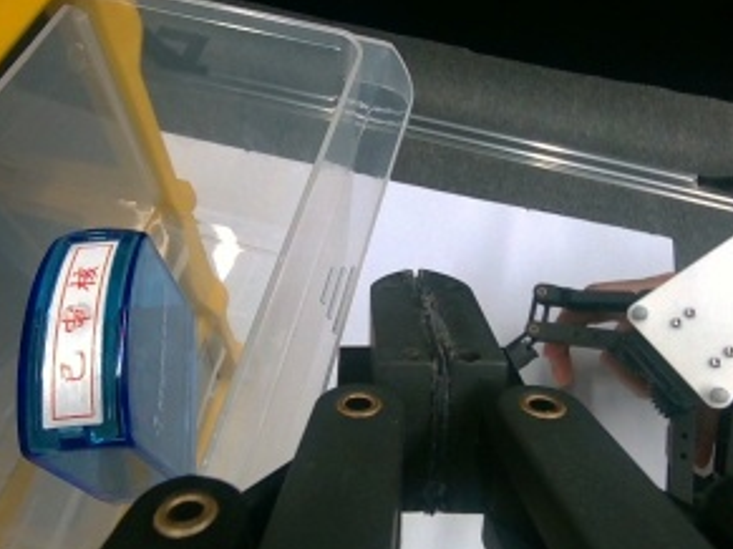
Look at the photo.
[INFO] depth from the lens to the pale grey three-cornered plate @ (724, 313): 0.8 ft.
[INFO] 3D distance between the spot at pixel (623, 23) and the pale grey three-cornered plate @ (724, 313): 4.4 ft.
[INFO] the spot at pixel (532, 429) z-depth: 0.2 ft.
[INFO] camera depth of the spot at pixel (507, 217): 1.5 ft.
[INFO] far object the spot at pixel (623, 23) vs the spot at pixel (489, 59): The spot at pixel (489, 59).
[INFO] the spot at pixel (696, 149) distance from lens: 4.9 ft.
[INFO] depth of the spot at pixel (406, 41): 5.3 ft.
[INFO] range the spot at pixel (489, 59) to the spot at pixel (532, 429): 5.6 ft.
